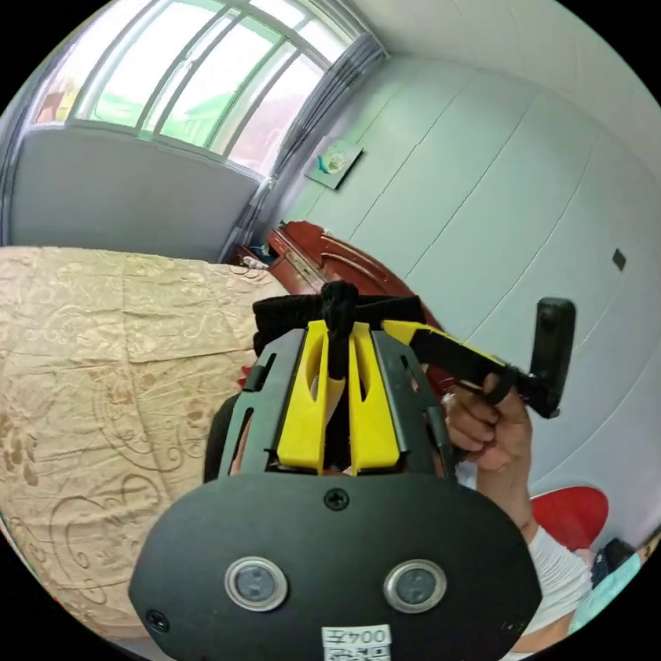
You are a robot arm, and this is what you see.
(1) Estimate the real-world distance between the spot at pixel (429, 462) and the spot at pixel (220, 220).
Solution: 8.8 feet
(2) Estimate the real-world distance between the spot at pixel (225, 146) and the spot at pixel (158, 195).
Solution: 2.7 feet
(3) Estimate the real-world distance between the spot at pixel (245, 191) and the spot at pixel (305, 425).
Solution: 8.7 feet
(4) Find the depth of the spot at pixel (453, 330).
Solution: 4.2 feet
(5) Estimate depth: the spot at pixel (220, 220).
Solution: 6.8 feet
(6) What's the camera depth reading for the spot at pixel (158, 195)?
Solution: 4.8 feet
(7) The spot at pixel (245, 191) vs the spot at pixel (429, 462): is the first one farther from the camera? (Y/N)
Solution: Y
